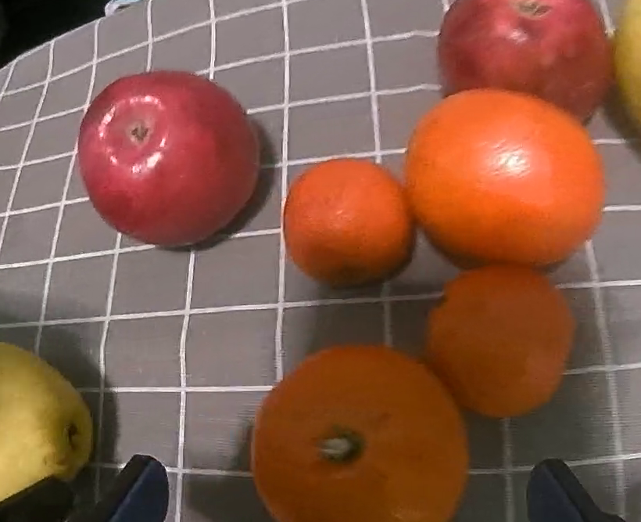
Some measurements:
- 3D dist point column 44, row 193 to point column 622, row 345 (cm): 28
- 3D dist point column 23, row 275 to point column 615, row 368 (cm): 27
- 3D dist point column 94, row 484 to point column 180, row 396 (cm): 6
